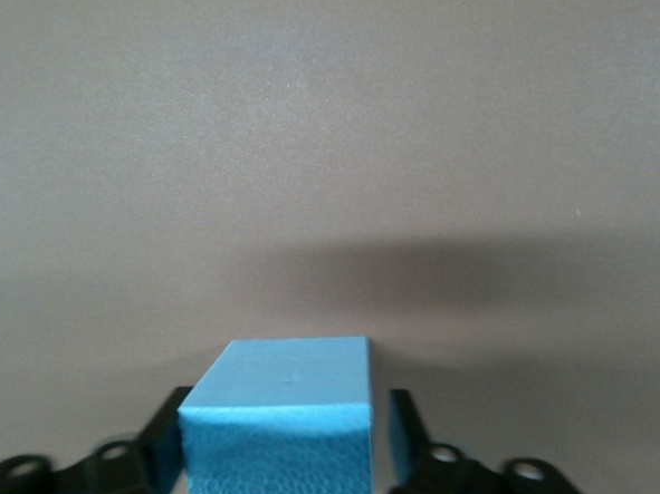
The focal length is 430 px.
- How far does the camera sit from the spot at column 440, row 364?
(1) 18.4 cm
(2) 34.5 cm
- 1
- Distance from the blue block at column 283, row 420 to the spot at column 400, row 127?
(1) 24.7 cm
(2) 52.0 cm
(3) 11.7 cm
(4) 5.5 cm
- 3
- So how much further back is the spot at column 606, row 259 than the blue block at column 283, row 420, then?
(1) 9.2 cm
(2) 4.8 cm
- 2
- Estimate how far from the lens the spot at column 330, row 391 is.
(1) 6.2 cm
(2) 13.5 cm
(3) 29.4 cm
- 2
- From this vantage point, how far off is the spot at column 299, row 248?
(1) 37.4 cm
(2) 18.1 cm
- 2
- Check whether the distance from the camera to the spot at column 400, row 127 is below 7 cm.
(1) Yes
(2) No
- 2
- Work out how far the spot at column 22, row 66 is from the camera's viewpoint.
(1) 17.8 cm
(2) 11.2 cm
- 1
